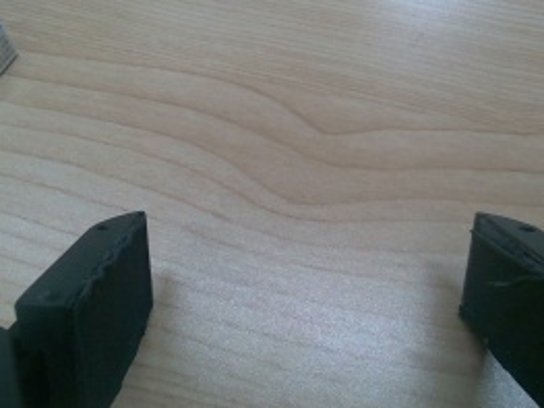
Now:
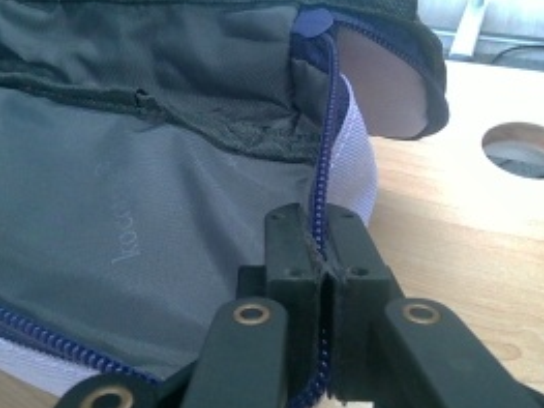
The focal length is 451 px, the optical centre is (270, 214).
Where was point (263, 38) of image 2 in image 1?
out of view
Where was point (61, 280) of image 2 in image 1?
out of view
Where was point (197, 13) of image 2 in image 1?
out of view
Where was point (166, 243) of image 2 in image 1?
out of view
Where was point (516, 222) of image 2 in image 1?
out of view
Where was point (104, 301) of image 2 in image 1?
out of view
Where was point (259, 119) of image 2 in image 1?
out of view
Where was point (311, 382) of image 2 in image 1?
on the gripper
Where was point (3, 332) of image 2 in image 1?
out of view
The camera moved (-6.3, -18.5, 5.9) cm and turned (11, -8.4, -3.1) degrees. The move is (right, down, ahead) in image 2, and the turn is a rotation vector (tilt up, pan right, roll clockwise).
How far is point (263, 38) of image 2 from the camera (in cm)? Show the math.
Same point in image 1: out of view, so can't triangulate
Estimated depth: about 15.1 cm
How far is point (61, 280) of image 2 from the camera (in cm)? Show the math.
Same point in image 1: out of view, so can't triangulate
Estimated depth: about 11.0 cm
